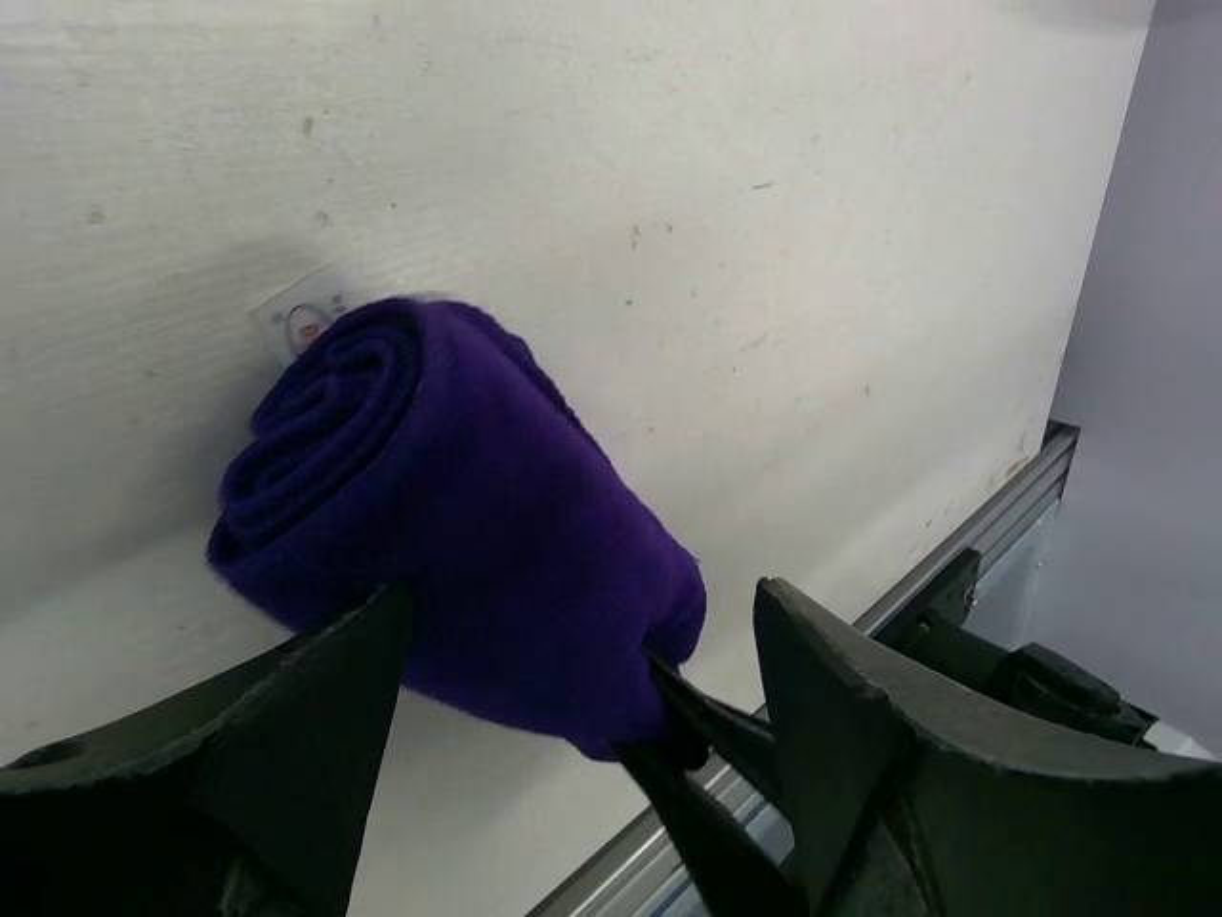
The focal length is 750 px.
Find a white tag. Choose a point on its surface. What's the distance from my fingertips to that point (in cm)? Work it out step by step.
Where the fingertips would meet: at (582, 587), depth ≈ 14.8 cm
White tag: at (294, 316), depth ≈ 16.5 cm
Forward = object depth - fingertip depth = 16.5 - 14.8 = 1.7 cm
Right of the fingertips ≈ -6.5 cm
Down from the fingertips ≈ -5.7 cm
Straight-line distance = √(forward² + right² + down²) = √(1.7² + (-6.5)² + (-5.7)²) = 8.8 cm
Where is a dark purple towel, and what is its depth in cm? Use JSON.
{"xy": [417, 457], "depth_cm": 13.7}
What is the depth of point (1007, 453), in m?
0.560
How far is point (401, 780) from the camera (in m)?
0.235
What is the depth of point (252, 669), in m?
0.098
